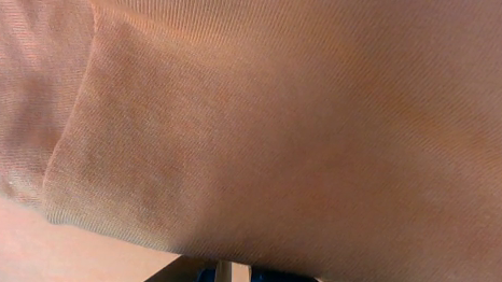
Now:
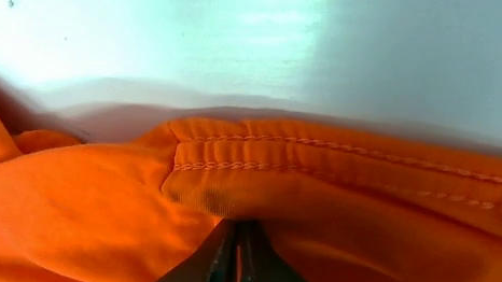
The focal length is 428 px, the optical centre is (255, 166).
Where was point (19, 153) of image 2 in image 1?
out of view
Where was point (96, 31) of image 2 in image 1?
out of view
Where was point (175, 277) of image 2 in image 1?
on the gripper
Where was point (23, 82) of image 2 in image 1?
out of view
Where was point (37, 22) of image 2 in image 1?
out of view
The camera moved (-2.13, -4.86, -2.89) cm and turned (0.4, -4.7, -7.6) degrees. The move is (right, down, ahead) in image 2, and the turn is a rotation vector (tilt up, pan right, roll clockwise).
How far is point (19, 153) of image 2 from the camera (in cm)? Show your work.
In image 1: out of view, so can't triangulate
Depth by eye ≈ 17.0 cm
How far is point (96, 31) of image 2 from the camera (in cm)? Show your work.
In image 1: out of view, so can't triangulate
Depth by eye ≈ 12.2 cm
